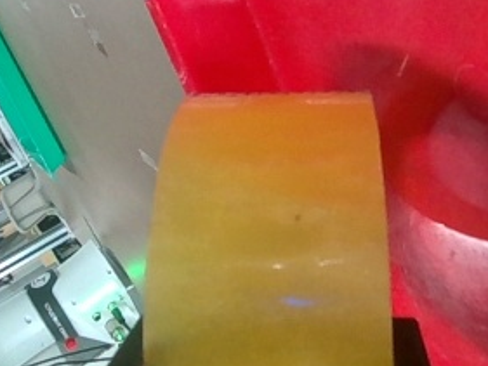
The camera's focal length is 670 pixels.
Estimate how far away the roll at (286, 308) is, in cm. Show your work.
Physical size ≈ 4.9 cm
Endpoints: (144, 311), (389, 306)
Size in the image = √((389 − 144)² + (311 − 306)²) = 245 px
Depth = focal length × physical size ÷ size in the image = 670 × 4.9 ÷ 245 = 13.4 cm
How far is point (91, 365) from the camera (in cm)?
115.4
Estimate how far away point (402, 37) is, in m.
0.185
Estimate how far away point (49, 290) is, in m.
1.177
